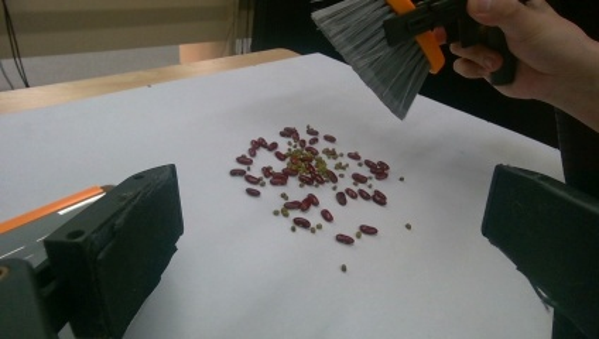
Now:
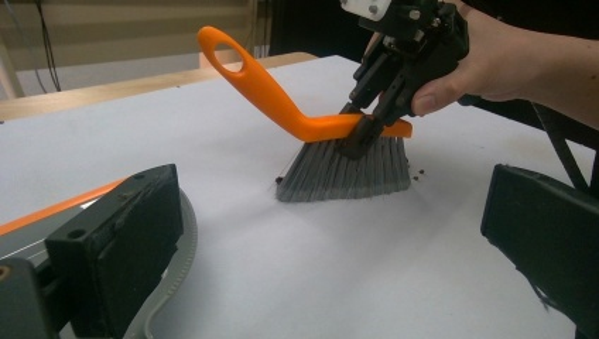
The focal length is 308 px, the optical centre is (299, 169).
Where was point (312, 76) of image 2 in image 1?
[293, 76]
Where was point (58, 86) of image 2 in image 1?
[26, 80]
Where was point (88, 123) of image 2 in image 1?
[47, 126]
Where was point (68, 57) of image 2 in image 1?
[35, 46]
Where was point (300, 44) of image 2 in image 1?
[282, 40]
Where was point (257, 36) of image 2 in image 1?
[239, 28]
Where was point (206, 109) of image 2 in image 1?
[180, 111]
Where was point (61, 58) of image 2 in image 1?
[27, 48]
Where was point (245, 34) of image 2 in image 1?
[226, 27]
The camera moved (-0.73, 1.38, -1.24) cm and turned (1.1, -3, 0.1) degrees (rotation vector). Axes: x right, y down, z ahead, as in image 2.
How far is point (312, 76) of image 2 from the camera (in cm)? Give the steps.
Same point in image 1: (293, 76)
Lens distortion: small
Corrected for the turn = (293, 76) rotated by (-1.1, 3, -0.1) degrees = (309, 82)
Disparity in y = 82 − 76 = 6 px, too small to triangulate
Depth ≈ 57.2 cm
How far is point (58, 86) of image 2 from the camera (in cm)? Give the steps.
Same point in image 1: (26, 80)
Lens distortion: small
Corrected for the turn = (26, 80) rotated by (-1.1, 3, -0.1) degrees = (55, 90)
Disparity in y = 90 − 86 = 4 px, too small to triangulate
Depth ≈ 130.0 cm
